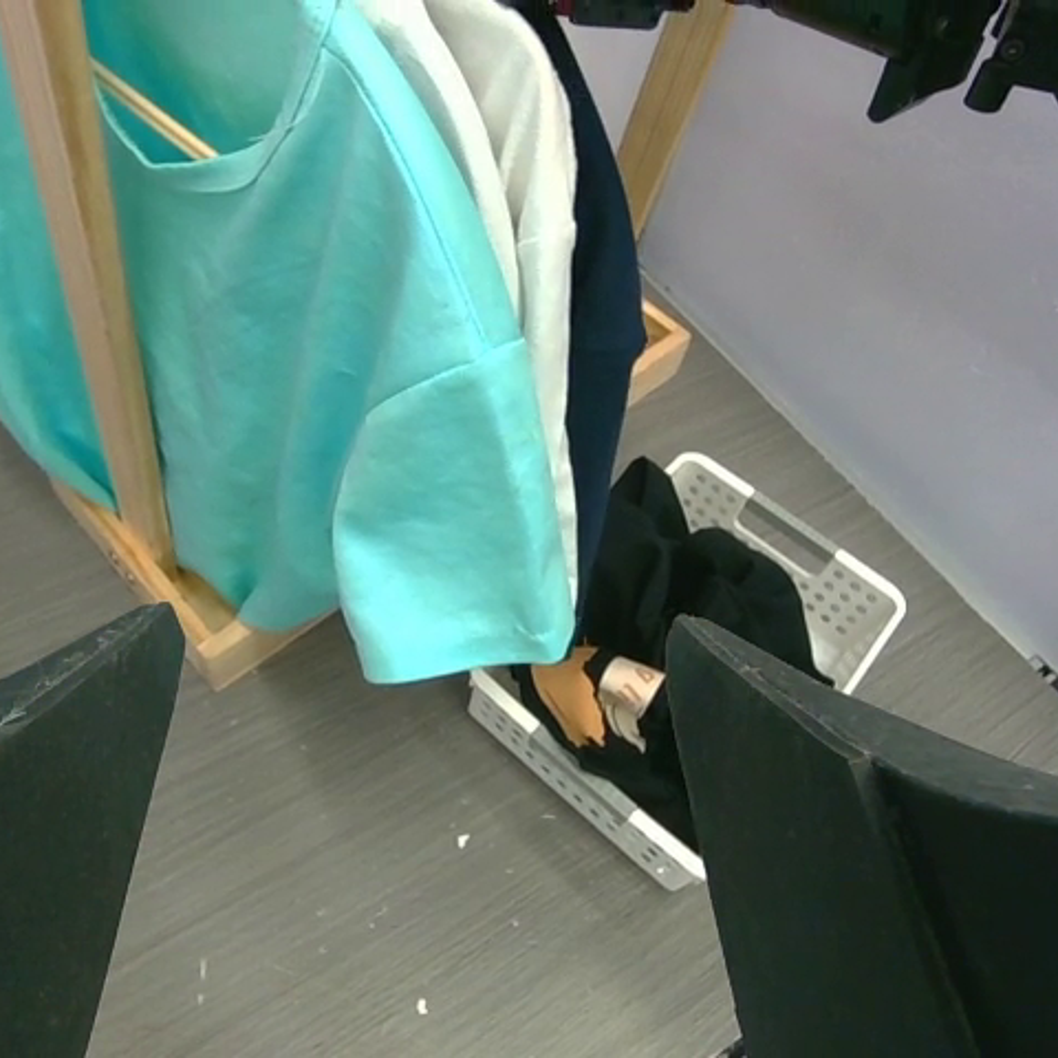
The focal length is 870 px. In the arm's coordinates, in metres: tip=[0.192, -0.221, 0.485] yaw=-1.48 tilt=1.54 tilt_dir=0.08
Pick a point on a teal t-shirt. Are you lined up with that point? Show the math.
Teal t-shirt: at (338, 373)
Going straight down, the gripper lands at: (340, 1031)
Gap right in the image ≈ -0.025 m
Gap up in the image ≈ 0.201 m
Image right, in the arm's axes = (cos(yaw), sin(yaw)) = (cos(-1.48), sin(-1.48)) = (0.091, -0.996)
Image up, in the arm's axes = (-sin(yaw), cos(yaw)) = (0.996, 0.091)
Move = gap right × image right + gap up × image up = -0.025 × (0.091, -0.996) + 0.201 × (0.996, 0.091) = (0.198, 0.043) m
New position = tip + move = (0.192, -0.221) + (0.198, 0.043) = (0.390, -0.178) m
Length of the move = √(0.198² + 0.043²) = 0.203 m
Lined up (within 0.02 m)? 0.203 ≥ 0.02, so no
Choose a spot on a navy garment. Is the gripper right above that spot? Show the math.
Navy garment: at (607, 320)
Going straight down, the gripper lands at: (340, 1031)
Gap right in the image ≈ 0.087 m
Gap up in the image ≈ 0.219 m
Image right, in the arm's axes = (cos(yaw), sin(yaw)) = (cos(-1.48), sin(-1.48)) = (0.091, -0.996)
Image up, in the arm's axes = (-sin(yaw), cos(yaw)) = (0.996, 0.091)
Move = gap right × image right + gap up × image up = 0.087 × (0.091, -0.996) + 0.219 × (0.996, 0.091) = (0.226, -0.067) m
New position = tip + move = (0.192, -0.221) + (0.226, -0.067) = (0.418, -0.288) m
Length of the move = √(0.226² + (-0.067)²) = 0.236 m
Lined up (within 0.02 m)? 0.236 ≥ 0.02, so no
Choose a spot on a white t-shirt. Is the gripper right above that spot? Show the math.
White t-shirt: at (505, 65)
Going straight down, the gripper lands at: (340, 1031)
Gap right in the image ≈ 0.030 m
Gap up in the image ≈ 0.250 m
Image right, in the arm's axes = (cos(yaw), sin(yaw)) = (cos(-1.48), sin(-1.48)) = (0.091, -0.996)
Image up, in the arm's axes = (-sin(yaw), cos(yaw)) = (0.996, 0.091)
Move = gap right × image right + gap up × image up = 0.030 × (0.091, -0.996) + 0.250 × (0.996, 0.091) = (0.252, -0.007) m
New position = tip + move = (0.192, -0.221) + (0.252, -0.007) = (0.444, -0.228) m
Length of the move = √(0.252² + (-0.007)²) = 0.252 m
Lined up (within 0.02 m)? 0.252 ≥ 0.02, so no
